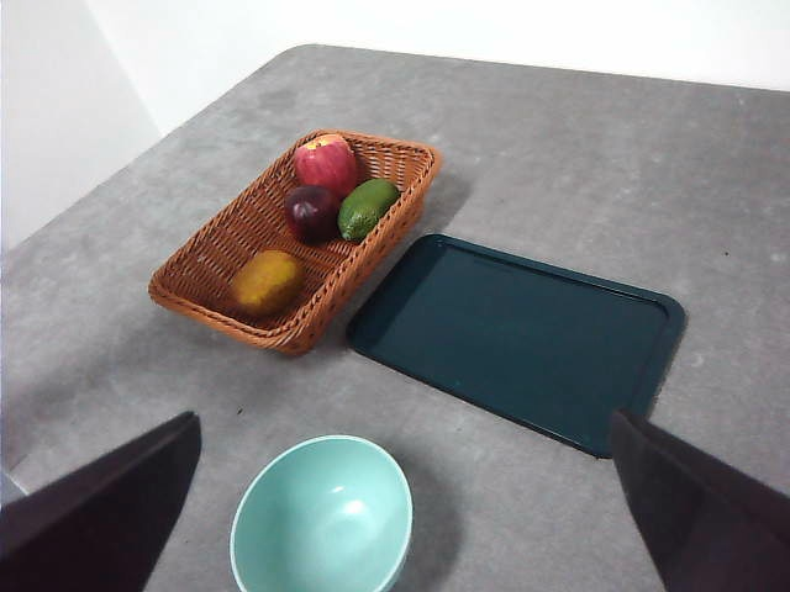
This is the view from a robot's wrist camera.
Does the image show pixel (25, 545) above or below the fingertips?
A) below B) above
A
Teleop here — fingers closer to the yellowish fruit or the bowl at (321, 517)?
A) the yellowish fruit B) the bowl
B
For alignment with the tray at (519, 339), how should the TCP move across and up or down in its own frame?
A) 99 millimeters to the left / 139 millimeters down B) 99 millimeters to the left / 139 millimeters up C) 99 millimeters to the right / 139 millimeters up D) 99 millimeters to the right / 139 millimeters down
D
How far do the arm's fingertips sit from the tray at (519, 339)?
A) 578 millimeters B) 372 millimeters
B
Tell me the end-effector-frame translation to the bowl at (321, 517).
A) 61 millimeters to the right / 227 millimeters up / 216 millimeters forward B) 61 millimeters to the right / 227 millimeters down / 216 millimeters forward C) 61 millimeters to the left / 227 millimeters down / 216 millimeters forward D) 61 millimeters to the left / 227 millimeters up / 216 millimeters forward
C
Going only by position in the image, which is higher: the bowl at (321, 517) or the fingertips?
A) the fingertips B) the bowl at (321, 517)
A
